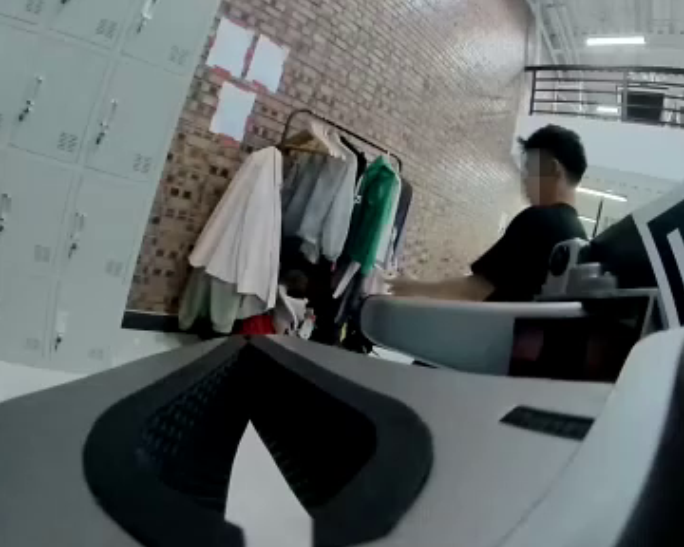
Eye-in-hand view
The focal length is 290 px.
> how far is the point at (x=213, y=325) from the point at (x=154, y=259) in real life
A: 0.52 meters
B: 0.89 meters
A: 0.52 meters
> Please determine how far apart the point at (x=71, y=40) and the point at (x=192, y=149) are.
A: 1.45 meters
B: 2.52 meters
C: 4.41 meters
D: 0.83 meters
D: 0.83 meters
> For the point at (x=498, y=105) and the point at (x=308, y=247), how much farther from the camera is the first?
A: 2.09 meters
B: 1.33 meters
A: 2.09 meters
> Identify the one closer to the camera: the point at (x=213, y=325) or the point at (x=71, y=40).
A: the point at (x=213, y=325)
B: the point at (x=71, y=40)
B: the point at (x=71, y=40)
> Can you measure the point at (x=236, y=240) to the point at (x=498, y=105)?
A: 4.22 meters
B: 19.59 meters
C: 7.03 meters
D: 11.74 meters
A: 4.22 meters
